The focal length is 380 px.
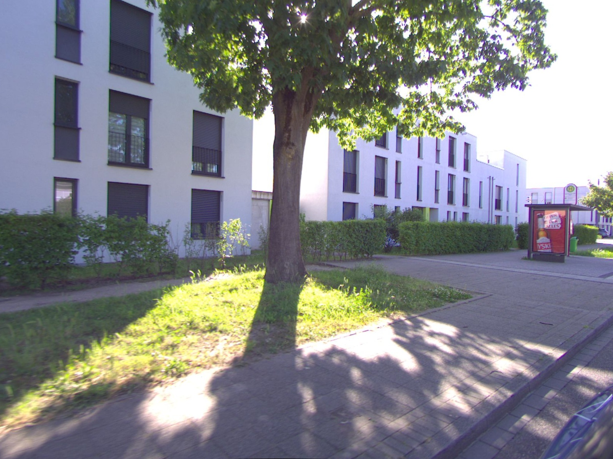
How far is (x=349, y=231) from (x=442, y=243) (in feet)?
21.2

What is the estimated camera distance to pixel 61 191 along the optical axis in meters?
10.9

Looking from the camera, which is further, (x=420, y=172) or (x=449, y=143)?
(x=449, y=143)

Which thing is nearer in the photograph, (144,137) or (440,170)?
(144,137)

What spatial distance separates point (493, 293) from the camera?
787cm

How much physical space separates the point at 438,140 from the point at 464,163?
14.4 feet

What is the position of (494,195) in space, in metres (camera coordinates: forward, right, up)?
(37.25, 17.71, 3.08)

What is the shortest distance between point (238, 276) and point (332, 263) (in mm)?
4126

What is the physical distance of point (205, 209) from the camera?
14514 mm

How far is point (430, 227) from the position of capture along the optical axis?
16.7 m

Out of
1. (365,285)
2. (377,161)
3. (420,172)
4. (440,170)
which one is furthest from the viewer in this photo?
(440,170)

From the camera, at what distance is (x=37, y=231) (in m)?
6.72

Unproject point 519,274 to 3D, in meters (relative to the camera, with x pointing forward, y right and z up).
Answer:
(10.72, 5.75, -1.17)

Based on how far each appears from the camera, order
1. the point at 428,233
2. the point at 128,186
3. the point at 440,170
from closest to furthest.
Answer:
the point at 128,186
the point at 428,233
the point at 440,170

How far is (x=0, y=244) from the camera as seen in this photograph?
624cm

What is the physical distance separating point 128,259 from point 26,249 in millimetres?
1898

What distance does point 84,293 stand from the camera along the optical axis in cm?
628

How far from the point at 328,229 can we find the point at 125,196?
6.79 metres

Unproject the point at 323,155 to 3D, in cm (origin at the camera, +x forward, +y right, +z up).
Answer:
(1975, 89, 369)

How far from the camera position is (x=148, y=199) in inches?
504

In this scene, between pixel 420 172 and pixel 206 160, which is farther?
pixel 420 172

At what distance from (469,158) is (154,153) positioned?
92.8ft

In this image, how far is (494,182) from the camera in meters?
37.2
